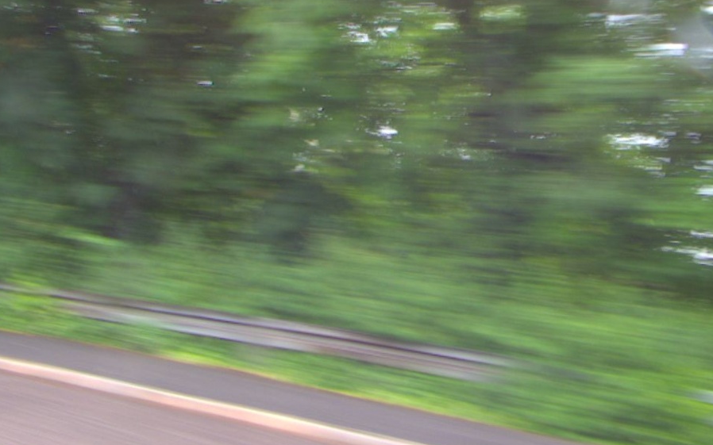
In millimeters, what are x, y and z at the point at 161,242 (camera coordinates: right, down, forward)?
(-3186, 337, 13350)

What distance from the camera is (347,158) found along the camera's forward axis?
14.4m

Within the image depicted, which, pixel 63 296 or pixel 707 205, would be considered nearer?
pixel 707 205

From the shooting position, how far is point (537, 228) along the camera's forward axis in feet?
35.8

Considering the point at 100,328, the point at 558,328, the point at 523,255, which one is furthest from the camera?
the point at 523,255

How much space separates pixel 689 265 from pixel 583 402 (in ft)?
6.31

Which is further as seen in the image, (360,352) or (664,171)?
(360,352)

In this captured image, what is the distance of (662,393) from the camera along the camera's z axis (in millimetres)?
6452

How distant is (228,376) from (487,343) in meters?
2.75

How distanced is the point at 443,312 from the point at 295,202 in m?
5.17

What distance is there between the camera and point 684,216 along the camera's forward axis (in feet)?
22.4

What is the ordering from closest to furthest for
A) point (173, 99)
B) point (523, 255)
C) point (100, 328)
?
point (100, 328)
point (523, 255)
point (173, 99)

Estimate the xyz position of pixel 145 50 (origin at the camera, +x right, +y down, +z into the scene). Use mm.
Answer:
(-3129, -2477, 12381)

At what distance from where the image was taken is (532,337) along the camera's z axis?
7.78 meters

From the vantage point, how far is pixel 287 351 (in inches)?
362

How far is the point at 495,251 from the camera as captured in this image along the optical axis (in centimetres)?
1054

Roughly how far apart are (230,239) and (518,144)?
588 cm

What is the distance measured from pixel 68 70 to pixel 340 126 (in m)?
6.27

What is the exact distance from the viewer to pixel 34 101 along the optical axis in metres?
14.8

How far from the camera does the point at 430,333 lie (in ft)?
26.4

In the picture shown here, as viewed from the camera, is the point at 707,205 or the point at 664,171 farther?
the point at 664,171

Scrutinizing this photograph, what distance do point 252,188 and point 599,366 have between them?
9.38 m

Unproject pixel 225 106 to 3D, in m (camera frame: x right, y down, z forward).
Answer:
(-1.99, -1.71, 12.54)
